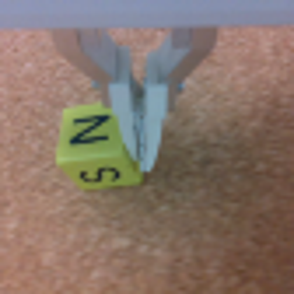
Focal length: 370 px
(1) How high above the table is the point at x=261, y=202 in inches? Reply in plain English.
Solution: Measured up from the table, the point at x=261, y=202 is at 0.0 in.
